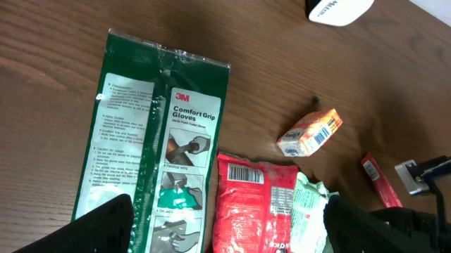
the small orange packet length estimate: 87 mm
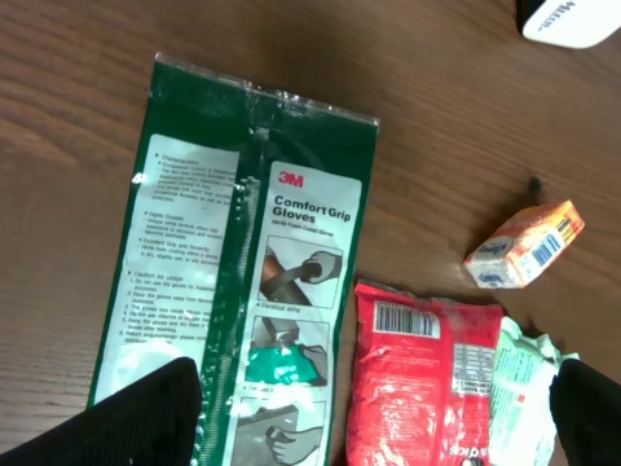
the small orange box length estimate: 86 mm
